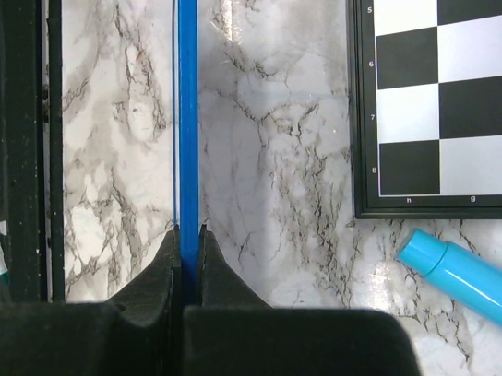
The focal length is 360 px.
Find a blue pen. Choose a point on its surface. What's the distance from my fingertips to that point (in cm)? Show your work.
Where the fingertips would meet: at (194, 240), depth: about 14.9 cm
Blue pen: at (463, 276), depth: about 22.0 cm
Forward = object depth - fingertip depth = 22.0 - 14.9 = 7.1 cm
Right of the fingertips: about 16.3 cm
Down from the fingertips: about 3.2 cm
Total distance = sqrt(forward^2 + right^2 + down^2) = sqrt(7.1^2 + 16.3^2 + 3.2^2) = 18.1 cm
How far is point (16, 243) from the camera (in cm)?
39.9
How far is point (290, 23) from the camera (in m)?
0.278
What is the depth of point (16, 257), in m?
0.400
